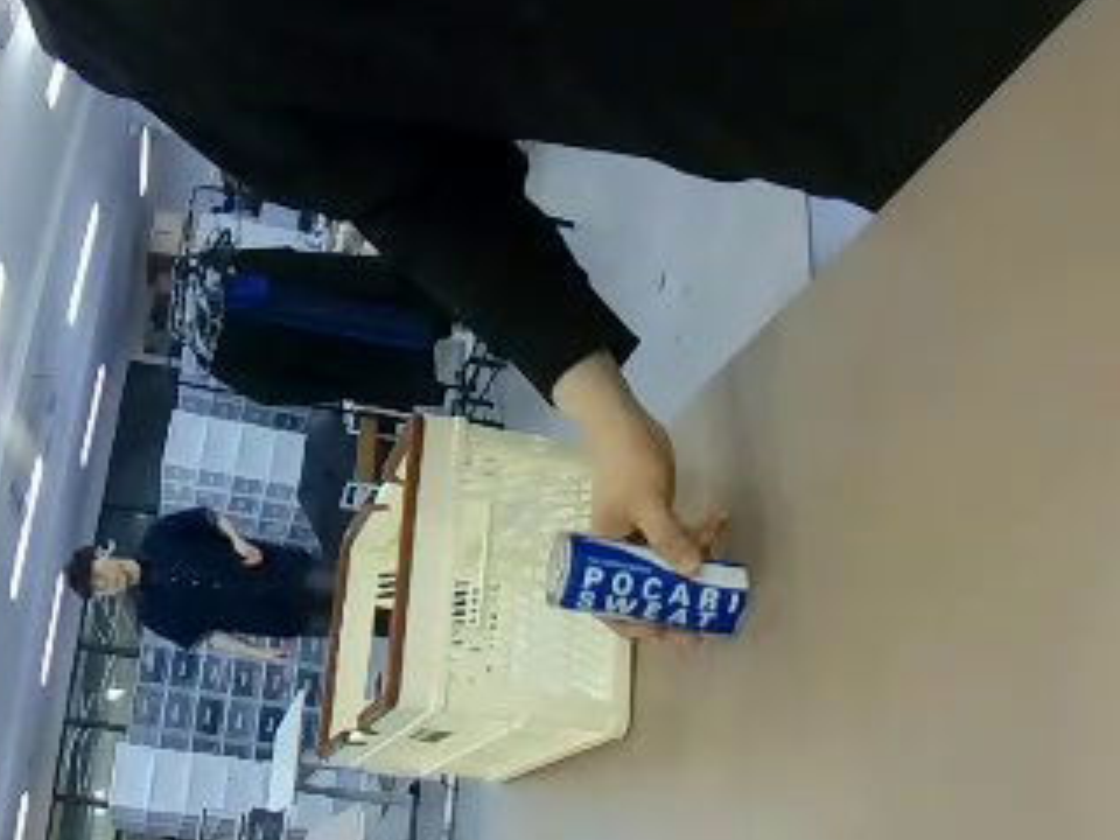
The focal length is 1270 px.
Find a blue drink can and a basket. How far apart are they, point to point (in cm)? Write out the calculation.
Blue drink can: at (610, 579), depth: about 83.1 cm
Basket: at (491, 684), depth: about 101.0 cm
Difference in the image plane: about 10.2 cm
Depth difference = 101.0 - 83.1 = 17.9 cm
Straight-line distance = sqrt(difference in the image plane^2 + depth difference^2) = sqrt(10.2^2 + 17.9^2) = 20.6 cm
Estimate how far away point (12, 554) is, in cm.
516.3
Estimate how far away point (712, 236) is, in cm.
331.9
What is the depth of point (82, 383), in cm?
525.3
